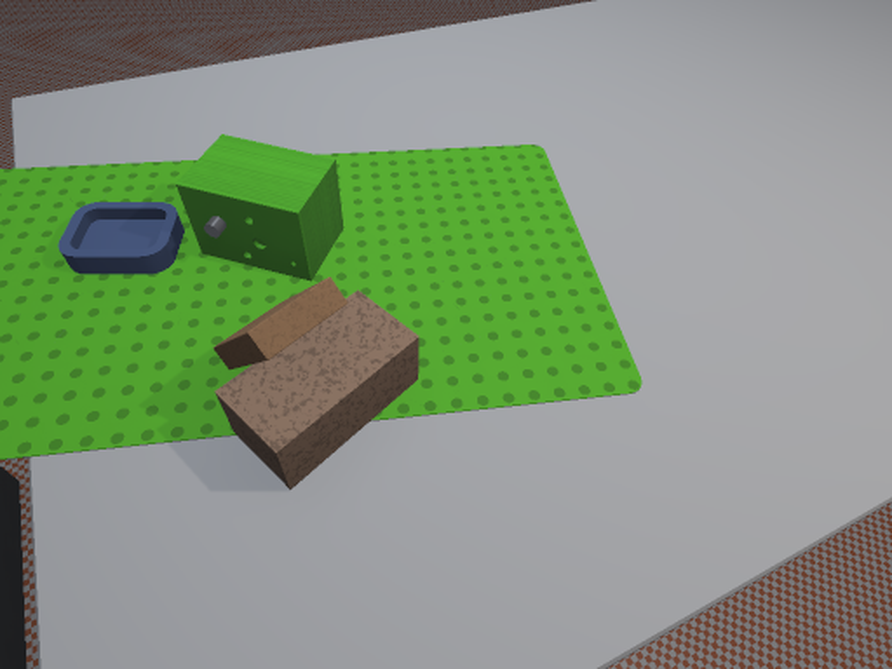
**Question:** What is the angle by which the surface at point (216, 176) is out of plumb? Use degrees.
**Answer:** 90 deg

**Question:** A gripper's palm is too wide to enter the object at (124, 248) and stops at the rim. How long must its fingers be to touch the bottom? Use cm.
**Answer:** 1 centimetre

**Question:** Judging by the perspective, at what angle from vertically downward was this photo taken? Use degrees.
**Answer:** 38 deg

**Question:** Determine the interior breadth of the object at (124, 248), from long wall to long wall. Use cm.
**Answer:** 5 centimetres

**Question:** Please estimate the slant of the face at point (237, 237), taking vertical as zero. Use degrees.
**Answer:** 0 deg

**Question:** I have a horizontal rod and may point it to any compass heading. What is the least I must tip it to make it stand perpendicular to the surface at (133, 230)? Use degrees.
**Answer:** 90 deg

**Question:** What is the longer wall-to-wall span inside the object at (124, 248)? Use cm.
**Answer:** 7 centimetres

